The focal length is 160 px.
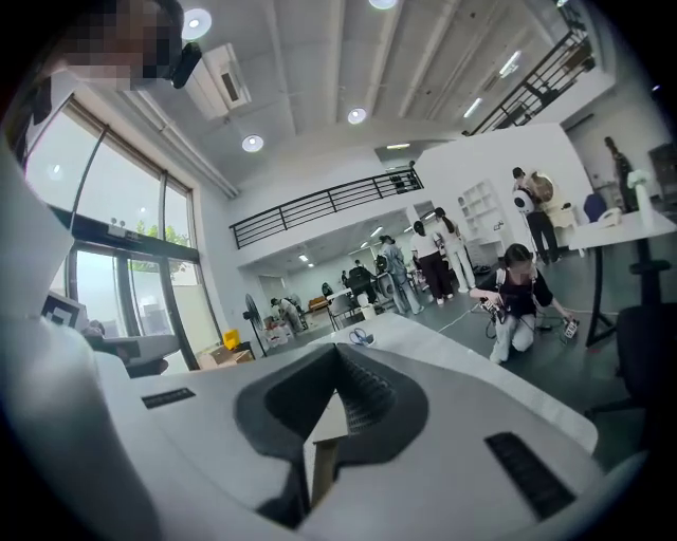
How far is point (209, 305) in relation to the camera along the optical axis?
2.659 meters

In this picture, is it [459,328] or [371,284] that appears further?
[371,284]

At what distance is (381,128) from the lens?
453.2 cm

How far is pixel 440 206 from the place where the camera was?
12.930 feet

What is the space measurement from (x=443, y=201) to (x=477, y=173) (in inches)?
50.75

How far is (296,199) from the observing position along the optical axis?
169.23 inches

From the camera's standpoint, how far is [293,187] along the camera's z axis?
4324 mm

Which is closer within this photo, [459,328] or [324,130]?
[459,328]

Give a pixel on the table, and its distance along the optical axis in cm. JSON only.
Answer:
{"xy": [443, 354], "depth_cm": 40.8}

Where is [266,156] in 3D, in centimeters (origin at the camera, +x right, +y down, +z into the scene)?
(-238.6, -352.8, 428.0)

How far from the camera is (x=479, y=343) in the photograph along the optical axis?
3.666 ft

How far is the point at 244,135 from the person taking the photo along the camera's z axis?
3.436 m

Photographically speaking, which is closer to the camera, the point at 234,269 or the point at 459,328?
the point at 459,328

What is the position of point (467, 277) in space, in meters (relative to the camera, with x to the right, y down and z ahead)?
(2.258, 0.202, 2.396)

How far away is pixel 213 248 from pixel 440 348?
4125mm

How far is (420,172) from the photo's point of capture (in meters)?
4.204

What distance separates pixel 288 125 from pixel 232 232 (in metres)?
3.678

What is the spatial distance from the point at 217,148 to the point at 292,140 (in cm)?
237.0
